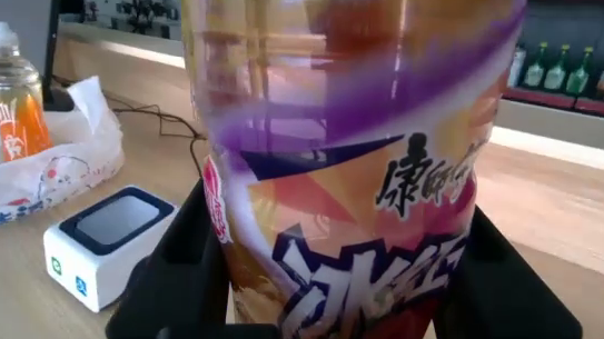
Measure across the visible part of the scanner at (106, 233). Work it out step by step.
Physical size: about 12.1 cm
Endpoints: (64, 287), (141, 189)
Size in the image = sqrt((141 - 64)^2 + (287 - 189)^2) = 125 px
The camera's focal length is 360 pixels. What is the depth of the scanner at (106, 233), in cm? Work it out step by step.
Depth = focal length * physical size / size in the image = 360 * 12.1 / 125 = 34.8 cm
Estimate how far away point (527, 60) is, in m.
1.619
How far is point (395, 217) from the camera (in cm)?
6.6
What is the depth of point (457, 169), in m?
0.066
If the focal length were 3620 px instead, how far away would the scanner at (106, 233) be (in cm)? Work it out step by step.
Depth = focal length * physical size / size in the image = 3620 * 12.1 / 125 = 350.4 cm
